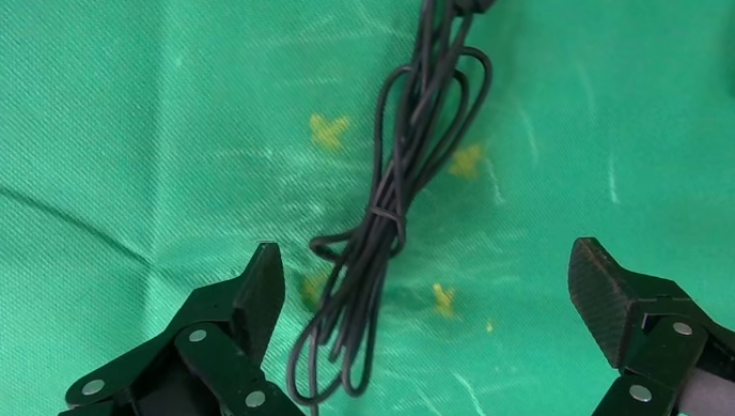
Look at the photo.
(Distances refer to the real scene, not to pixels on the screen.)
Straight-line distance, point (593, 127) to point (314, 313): 13.5 cm.
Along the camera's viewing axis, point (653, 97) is 19.1 cm out.
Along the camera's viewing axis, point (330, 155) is 16.8 cm out.
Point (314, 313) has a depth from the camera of 18.0 cm.
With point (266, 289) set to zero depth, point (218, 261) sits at 3.8 cm.
